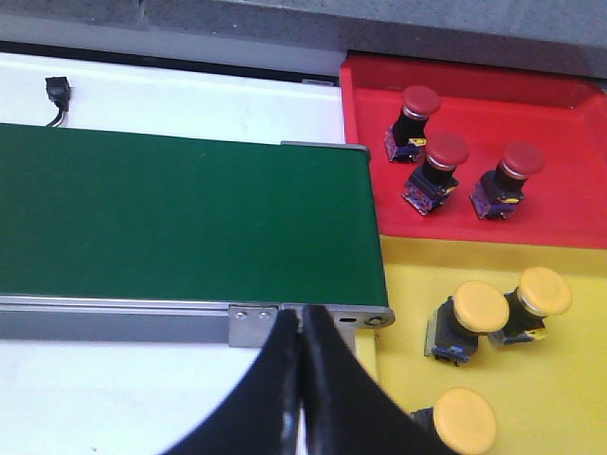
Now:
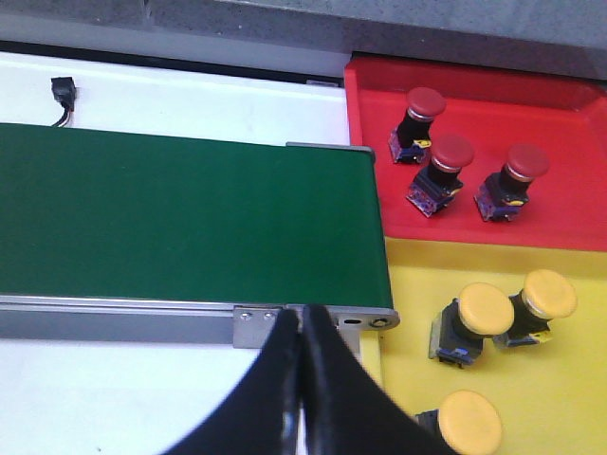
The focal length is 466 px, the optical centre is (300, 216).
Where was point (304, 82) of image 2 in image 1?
[300, 81]
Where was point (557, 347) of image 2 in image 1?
[552, 344]
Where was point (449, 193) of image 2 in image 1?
[444, 191]
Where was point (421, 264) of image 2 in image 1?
[417, 263]
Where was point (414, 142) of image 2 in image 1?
[410, 141]
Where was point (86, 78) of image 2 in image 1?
[81, 77]
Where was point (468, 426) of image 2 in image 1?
[462, 423]
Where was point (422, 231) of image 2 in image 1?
[417, 230]
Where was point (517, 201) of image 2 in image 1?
[512, 199]
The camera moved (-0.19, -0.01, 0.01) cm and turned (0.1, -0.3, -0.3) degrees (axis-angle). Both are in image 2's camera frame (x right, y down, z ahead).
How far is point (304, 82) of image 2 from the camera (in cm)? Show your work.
In image 1: (300, 81)
Lens distortion: small
With the camera's turn undone = (300, 81) rotated by (-0.1, 0.3, 0.3) degrees = (303, 82)
Disparity in x = 303 − 304 = -1 px, too small to triangulate
Depth by eye ≈ 56.5 cm
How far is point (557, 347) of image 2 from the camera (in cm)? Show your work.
In image 1: (552, 344)
Lens distortion: small
With the camera's turn undone = (552, 344) rotated by (-0.1, 0.3, 0.3) degrees = (555, 347)
Disparity in x = 555 − 557 = -2 px, too small to triangulate
Depth by eye ≈ 39.0 cm
